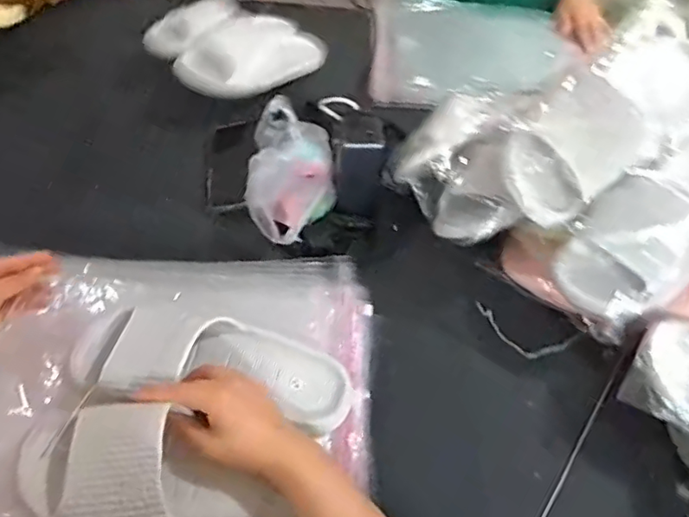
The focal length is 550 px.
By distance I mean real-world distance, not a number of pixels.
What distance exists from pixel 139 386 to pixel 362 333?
0.235 metres

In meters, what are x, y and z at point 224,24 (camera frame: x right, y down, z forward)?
(-0.176, -0.343, 0.808)

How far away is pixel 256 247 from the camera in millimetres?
701

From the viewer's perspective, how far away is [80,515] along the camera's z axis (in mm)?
443

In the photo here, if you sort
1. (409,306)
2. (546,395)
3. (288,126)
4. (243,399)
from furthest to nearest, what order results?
1. (288,126)
2. (409,306)
3. (546,395)
4. (243,399)

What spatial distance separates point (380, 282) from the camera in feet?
2.218

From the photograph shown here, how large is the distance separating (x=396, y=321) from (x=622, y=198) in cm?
26.8

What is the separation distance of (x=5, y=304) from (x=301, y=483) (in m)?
0.333

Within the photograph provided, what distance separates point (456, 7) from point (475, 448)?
820 millimetres

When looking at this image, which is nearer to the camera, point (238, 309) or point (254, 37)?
point (238, 309)

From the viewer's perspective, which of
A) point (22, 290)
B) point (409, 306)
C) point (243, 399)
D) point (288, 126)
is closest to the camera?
point (243, 399)

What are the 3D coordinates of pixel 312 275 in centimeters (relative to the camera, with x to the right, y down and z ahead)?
(-3.6, 2.0, 62.9)

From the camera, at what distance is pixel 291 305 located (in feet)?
1.982

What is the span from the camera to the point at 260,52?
31.80 inches

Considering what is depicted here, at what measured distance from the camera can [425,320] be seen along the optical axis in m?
0.659

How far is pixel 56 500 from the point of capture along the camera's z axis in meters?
0.450

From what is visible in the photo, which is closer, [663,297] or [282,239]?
[663,297]

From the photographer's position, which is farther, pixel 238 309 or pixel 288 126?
pixel 288 126

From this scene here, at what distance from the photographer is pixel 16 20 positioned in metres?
0.907

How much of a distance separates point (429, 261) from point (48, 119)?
692 mm

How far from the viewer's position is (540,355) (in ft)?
2.059

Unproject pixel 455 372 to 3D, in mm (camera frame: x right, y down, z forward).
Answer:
(124, 128, 626)

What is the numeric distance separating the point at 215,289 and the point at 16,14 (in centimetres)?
66.9
